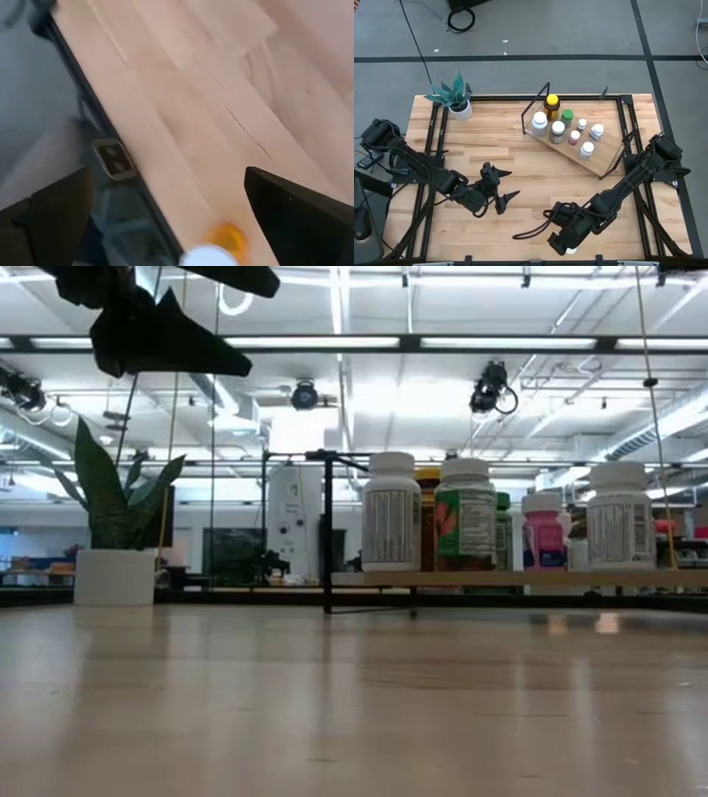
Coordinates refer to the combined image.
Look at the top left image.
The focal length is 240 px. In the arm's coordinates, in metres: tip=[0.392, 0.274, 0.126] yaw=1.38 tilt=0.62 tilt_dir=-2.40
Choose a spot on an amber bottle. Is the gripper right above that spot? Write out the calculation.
Amber bottle: at (215, 247)
Spot straight below the gripper: (232, 154)
Offset right in the picture ≈ 0.002 m
Offset up in the picture ≈ -0.062 m
Picture right, in the arm's axes = (cos(yaw), sin(yaw)) = (cos(1.38), sin(1.38)) = (0.190, 0.982)
Picture up, in the arm's axes = (-sin(yaw), cos(yaw)) = (-0.982, 0.190)
Move = offset right · picture right + offset up · picture up = 0.002 · (0.190, 0.982) + (-0.062) · (-0.982, 0.190) = (0.061, -0.010) m
Goal = tip + move = (0.392, 0.274) + (0.061, -0.010) = (0.453, 0.264) m
Distance to move = √(0.061² + (-0.010)²) = 0.062 m
Lined up (within 0.02 m)? 0.062 ≥ 0.02, so no
